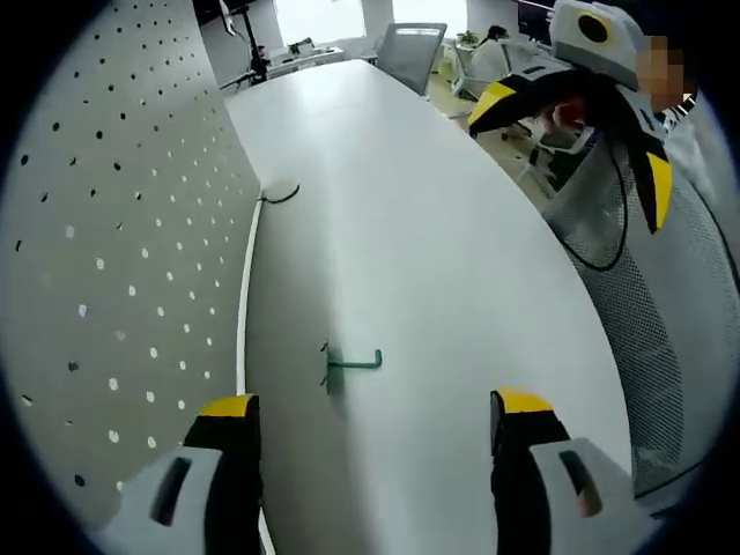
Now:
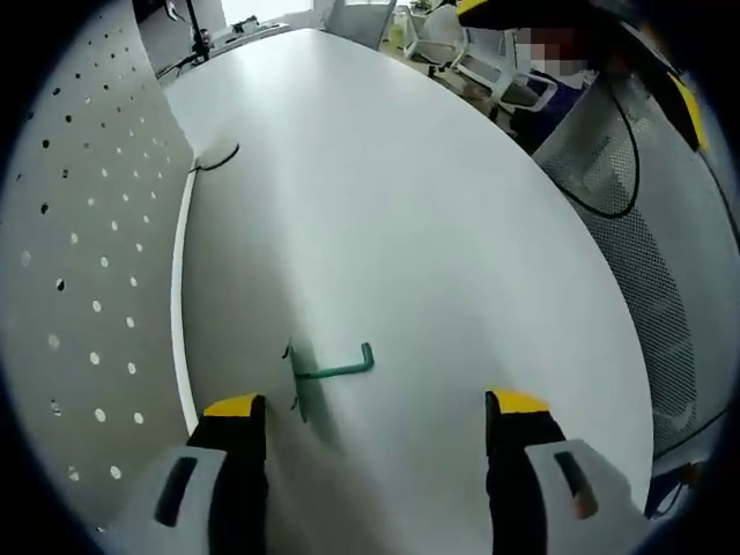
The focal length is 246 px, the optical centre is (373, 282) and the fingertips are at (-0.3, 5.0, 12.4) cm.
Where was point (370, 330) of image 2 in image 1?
[390, 337]
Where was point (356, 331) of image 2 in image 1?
[376, 339]
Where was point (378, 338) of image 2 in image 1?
[395, 345]
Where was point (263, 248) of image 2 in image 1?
[313, 270]
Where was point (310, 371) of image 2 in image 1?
[337, 361]
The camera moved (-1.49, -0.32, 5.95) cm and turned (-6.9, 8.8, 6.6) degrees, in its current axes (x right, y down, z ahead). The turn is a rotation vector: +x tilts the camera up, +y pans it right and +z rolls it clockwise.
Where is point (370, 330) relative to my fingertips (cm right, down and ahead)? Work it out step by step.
Match in image 1: (390, 337)
Lens distortion: too large to triangulate
Depth ≈ 13.4 cm
Right of the camera = (x - centre x) * depth / focal length = (370 - 373) * 13.4 / 246 = -0.2 cm
Down from the camera = (y - centre y) * depth / focal length = (330 - 282) * 13.4 / 246 = 2.6 cm
Offset = (right, down, depth) - fingertips = (-0.2, 2.6, 13.4) - (-0.3, 5.0, 12.4) = (0.1, -2.4, 1.0) cm
Between the fingers? no
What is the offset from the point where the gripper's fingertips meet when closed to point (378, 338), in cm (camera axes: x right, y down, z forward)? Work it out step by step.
Match in image 1: (395, 345)
Lens distortion: too large to triangulate
Depth ≈ 13.2 cm
Right of the camera = (x - centre x) * depth / focal length = (378 - 373) * 13.2 / 246 = 0.3 cm
Down from the camera = (y - centre y) * depth / focal length = (338 - 282) * 13.2 / 246 = 3.0 cm
Offset = (right, down, depth) - fingertips = (0.3, 3.0, 13.2) - (-0.3, 5.0, 12.4) = (0.6, -2.0, 0.8) cm
Between the fingers? no
